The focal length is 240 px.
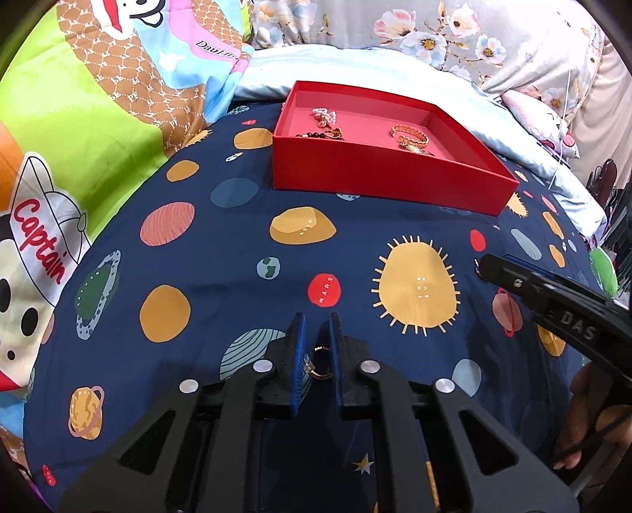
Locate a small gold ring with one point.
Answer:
(321, 364)

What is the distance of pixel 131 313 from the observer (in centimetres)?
11.5

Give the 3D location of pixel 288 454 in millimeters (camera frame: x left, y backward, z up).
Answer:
(13, -84, -92)

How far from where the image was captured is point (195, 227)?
0.534ft

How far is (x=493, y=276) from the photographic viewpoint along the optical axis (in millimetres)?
136

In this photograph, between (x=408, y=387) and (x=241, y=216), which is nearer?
(x=408, y=387)

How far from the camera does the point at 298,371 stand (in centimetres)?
7.8

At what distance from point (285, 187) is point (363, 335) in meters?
0.131

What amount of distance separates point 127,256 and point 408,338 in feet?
0.653

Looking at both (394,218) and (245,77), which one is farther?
(245,77)

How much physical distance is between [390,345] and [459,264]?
0.293 feet

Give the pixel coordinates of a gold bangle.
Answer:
(410, 133)

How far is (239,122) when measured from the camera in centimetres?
29.4

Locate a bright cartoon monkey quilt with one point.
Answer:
[79,130]

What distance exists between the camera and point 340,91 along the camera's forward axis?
12.43 inches

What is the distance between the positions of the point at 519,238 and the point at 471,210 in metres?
0.068

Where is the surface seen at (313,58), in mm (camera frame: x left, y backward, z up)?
(8, -594, 641)

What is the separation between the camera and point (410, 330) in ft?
0.428

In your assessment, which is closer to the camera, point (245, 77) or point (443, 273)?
point (443, 273)

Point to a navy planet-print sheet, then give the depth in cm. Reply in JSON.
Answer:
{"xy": [221, 276], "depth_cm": 14.0}

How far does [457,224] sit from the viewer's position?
0.608 feet

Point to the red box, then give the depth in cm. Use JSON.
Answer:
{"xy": [379, 177], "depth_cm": 18.5}
